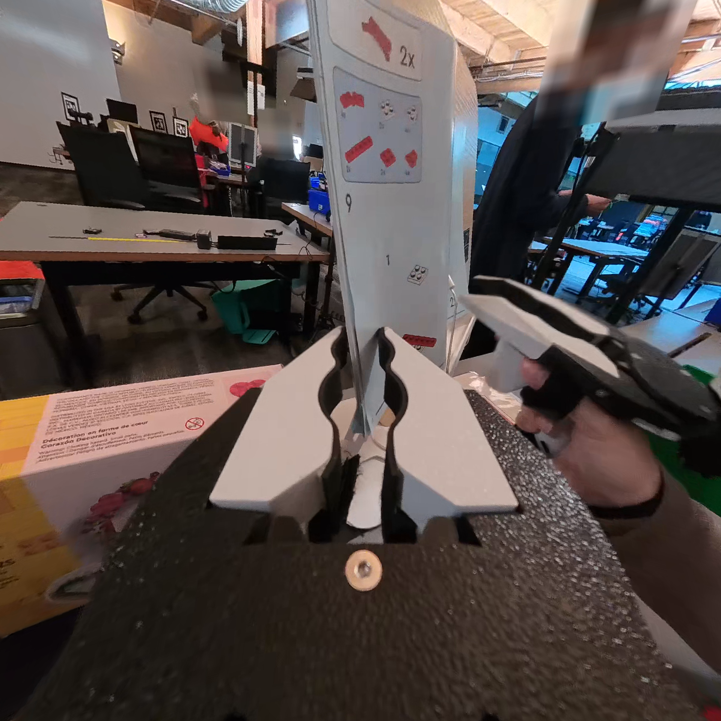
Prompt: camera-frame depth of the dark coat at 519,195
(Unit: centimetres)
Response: 87.5

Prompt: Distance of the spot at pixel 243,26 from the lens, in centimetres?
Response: 497.5

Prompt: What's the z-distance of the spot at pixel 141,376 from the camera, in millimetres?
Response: 1555

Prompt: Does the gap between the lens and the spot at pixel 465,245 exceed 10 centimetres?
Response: Yes.

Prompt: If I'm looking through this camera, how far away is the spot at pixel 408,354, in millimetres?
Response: 112

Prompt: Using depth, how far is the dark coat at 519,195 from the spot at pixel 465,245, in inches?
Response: 32.0

